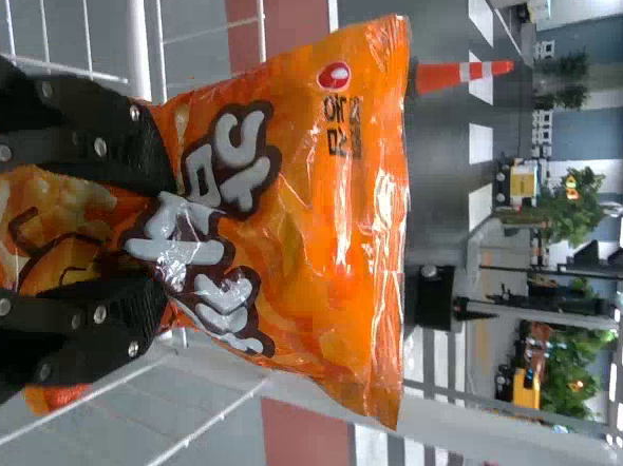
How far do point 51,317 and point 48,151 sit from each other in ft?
0.136

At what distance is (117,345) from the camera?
12.2 cm

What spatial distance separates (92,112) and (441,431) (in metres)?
0.193

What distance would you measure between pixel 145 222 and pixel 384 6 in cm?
320.1

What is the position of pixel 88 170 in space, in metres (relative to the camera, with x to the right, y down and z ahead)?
(-0.064, -0.018, 0.119)

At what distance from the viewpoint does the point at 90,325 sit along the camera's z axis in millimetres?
112

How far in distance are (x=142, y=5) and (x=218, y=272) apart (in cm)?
23.0

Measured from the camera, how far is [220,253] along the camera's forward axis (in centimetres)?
12.9

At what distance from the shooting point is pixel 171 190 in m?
0.132

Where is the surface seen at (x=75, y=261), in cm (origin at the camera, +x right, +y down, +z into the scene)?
(-7.8, 1.0, 13.7)

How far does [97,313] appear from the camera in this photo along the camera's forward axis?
114 millimetres

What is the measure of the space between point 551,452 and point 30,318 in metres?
0.194

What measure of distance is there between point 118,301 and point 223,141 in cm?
5.7

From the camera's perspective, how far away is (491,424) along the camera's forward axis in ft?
0.615

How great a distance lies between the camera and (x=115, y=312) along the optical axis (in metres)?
0.120

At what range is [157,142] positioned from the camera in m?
0.135

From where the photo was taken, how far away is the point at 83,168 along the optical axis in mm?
117

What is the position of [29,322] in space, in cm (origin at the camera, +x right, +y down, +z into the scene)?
(-6.5, 2.1, 9.6)
